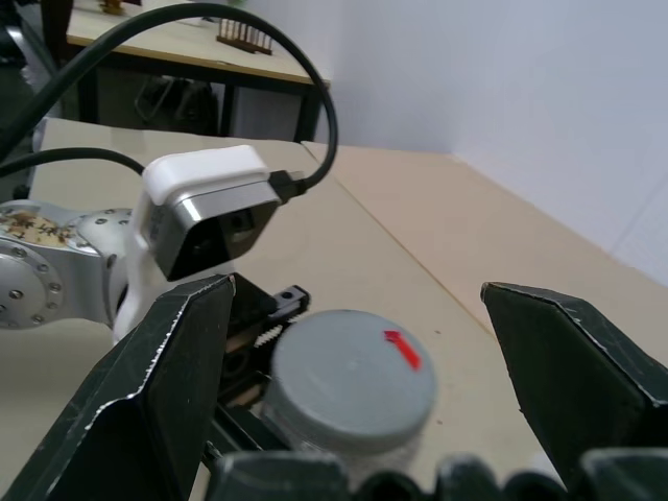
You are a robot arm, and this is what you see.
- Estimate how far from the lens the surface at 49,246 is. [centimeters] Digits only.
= 19.3
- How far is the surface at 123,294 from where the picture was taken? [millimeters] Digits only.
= 190
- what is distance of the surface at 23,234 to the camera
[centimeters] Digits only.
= 19.5
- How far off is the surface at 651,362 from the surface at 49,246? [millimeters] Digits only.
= 224
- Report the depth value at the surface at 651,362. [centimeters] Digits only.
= 6.2
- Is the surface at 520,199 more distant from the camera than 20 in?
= yes
